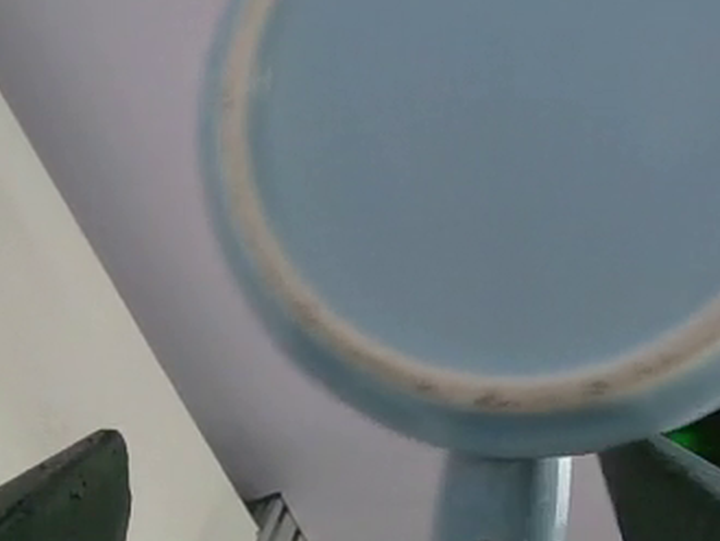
Point (496, 313) is how far from the camera? Answer in a sentence.
=> From where the picture was taken, point (496, 313) is about 11.5 centimetres away.
Tell me the distance from the viewpoint to point (367, 131). Answer in a sentence.
=> The z-distance from the camera to point (367, 131) is 12.8 centimetres.
What distance separates point (378, 273) from the camera? Answer in a sentence.
=> Relative to the camera, point (378, 273) sits at a depth of 12.2 centimetres.
Along the viewing direction, how far away is point (77, 278)? Answer in a sentence.
=> The depth of point (77, 278) is 71.4 centimetres.
